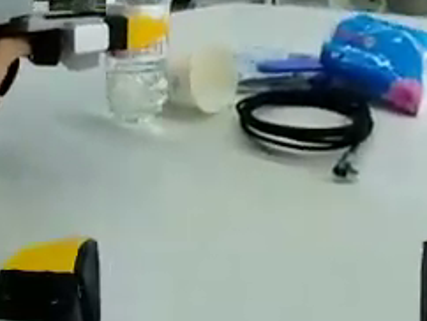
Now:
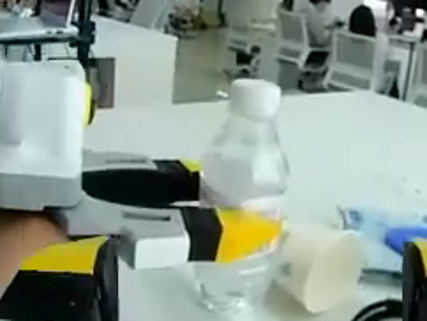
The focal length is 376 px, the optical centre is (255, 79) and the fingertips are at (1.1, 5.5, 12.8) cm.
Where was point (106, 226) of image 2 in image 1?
[54, 24]
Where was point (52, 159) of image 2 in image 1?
out of view
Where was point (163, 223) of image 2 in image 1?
[90, 18]
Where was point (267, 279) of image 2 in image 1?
[163, 97]
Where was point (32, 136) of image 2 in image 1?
out of view
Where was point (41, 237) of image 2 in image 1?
[6, 48]
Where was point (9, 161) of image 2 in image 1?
out of view
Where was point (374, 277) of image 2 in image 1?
[251, 89]
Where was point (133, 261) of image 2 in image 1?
[73, 46]
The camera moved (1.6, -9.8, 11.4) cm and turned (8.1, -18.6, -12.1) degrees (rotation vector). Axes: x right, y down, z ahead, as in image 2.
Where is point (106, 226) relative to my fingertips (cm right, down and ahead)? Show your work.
Same point in image 1: (54, 24)
Lens distortion: too large to triangulate
Depth by eye ≈ 16.7 cm
Right of the camera ≈ -7.5 cm
Down from the camera ≈ 7.4 cm
Offset = (right, down, depth) − fingertips = (-7.5, 7.4, 16.7) − (1.1, 5.5, 12.8) = (-8.6, 1.9, 3.9) cm
Is that point where the fingertips would close? no
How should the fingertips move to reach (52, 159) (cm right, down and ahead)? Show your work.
Same point in image 1: out of view, so can't triangulate
Depth by eye ≈ 15.1 cm
Right of the camera ≈ -9.3 cm
Down from the camera ≈ 3.7 cm
Offset = (right, down, depth) − fingertips = (-9.3, 3.7, 15.1) − (1.1, 5.5, 12.8) = (-10.4, -1.8, 2.3) cm
Is that point where the fingertips would close? no
